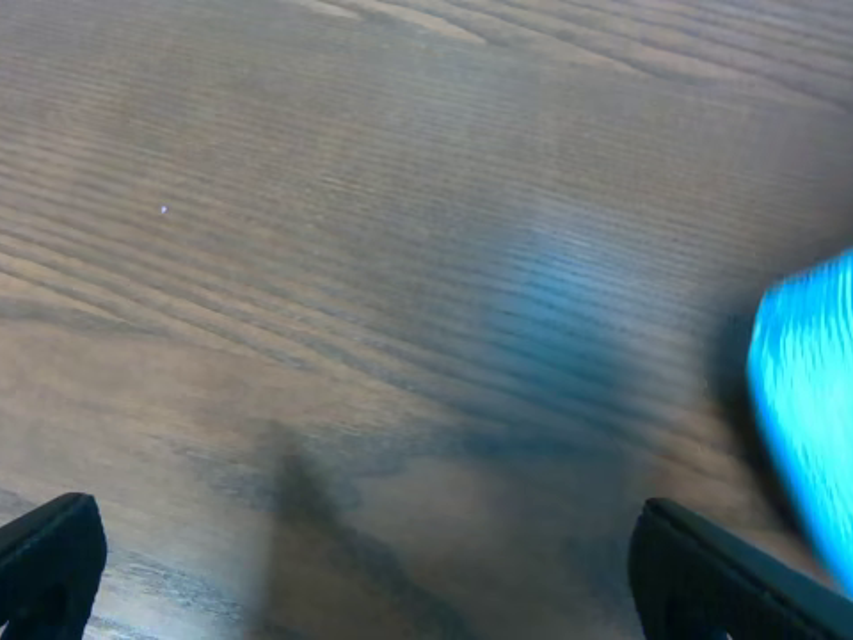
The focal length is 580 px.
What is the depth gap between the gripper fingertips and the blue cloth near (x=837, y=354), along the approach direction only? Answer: Approximately 5.6 cm.
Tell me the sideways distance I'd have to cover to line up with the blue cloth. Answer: 12.2 cm to the right.
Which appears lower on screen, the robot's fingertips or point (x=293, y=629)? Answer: Point (x=293, y=629).
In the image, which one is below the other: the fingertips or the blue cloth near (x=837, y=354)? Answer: The fingertips.
